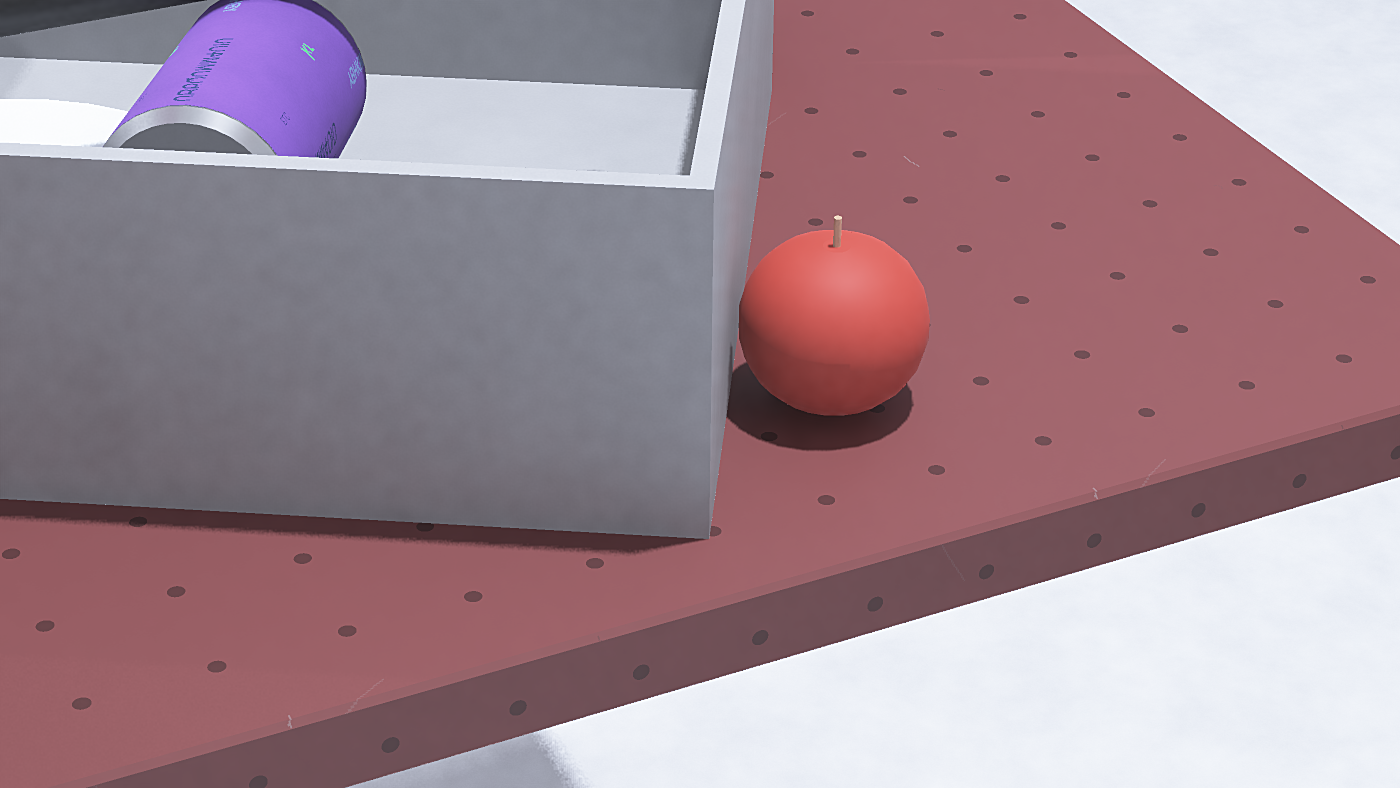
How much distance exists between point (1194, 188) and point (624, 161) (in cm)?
21.0

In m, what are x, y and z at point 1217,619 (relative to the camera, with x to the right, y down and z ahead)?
(0.373, 0.162, 2.060)

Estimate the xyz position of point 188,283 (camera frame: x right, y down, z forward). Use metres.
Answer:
(-0.148, -0.032, 0.830)

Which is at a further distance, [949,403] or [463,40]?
[463,40]

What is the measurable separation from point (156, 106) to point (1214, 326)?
359mm

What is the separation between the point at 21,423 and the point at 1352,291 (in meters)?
0.451

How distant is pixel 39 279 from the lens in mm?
833

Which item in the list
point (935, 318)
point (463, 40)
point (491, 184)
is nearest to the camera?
point (491, 184)

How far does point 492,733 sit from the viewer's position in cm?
82.3

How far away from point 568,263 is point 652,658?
0.390 feet

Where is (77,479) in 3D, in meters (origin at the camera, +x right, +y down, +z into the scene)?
(-0.190, 0.026, 0.871)

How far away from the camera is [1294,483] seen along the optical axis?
92.3 centimetres

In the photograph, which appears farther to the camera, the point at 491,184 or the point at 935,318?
the point at 935,318

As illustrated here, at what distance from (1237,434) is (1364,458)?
0.049 metres

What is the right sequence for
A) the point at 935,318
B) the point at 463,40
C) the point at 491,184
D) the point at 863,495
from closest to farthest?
the point at 491,184, the point at 863,495, the point at 935,318, the point at 463,40

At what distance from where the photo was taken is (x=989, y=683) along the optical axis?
1996 mm

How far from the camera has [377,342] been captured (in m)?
0.835

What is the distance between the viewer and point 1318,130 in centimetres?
270.2

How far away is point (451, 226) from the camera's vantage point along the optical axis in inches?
31.97

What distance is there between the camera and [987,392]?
0.934 metres

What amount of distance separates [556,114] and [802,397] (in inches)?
9.27

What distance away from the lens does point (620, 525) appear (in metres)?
0.864

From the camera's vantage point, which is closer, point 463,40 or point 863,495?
point 863,495
